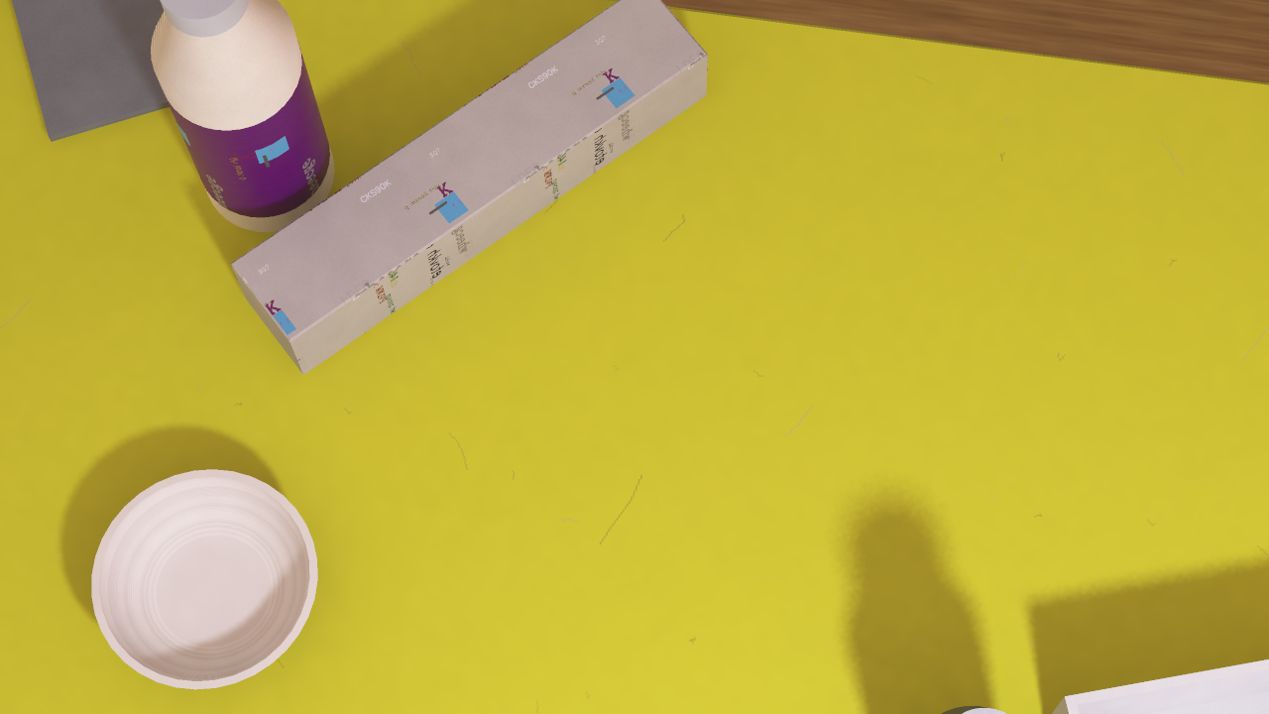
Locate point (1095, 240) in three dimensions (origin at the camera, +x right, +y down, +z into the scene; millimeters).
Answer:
(184, -46, 961)

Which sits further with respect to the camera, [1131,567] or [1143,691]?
[1131,567]

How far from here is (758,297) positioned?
95.4 cm

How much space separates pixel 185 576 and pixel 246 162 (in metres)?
0.158

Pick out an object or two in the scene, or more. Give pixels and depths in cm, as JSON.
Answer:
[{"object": "bowl", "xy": [204, 579], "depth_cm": 91.2}]

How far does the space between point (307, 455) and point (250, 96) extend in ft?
0.493

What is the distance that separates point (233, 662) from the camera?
2.941 ft

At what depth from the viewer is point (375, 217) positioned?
926mm

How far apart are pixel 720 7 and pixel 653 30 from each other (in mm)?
1060

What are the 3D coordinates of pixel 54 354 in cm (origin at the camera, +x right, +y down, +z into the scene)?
(-22.9, -0.1, 94.9)

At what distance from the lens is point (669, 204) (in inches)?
38.12

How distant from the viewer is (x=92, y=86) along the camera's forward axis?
3.228ft

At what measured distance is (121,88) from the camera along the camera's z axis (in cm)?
98.4

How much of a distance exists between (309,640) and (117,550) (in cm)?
7.9

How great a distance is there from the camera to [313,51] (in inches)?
39.12

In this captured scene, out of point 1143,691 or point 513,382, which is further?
point 513,382

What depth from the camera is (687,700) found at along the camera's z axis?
0.899 metres
